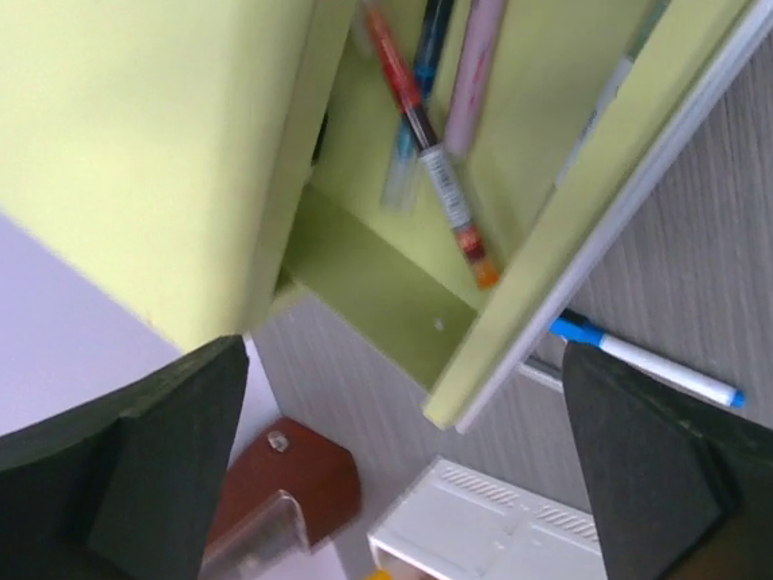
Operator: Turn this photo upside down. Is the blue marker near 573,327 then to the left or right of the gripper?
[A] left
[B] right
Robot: A
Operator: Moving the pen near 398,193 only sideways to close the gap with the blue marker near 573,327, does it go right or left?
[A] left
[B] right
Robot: B
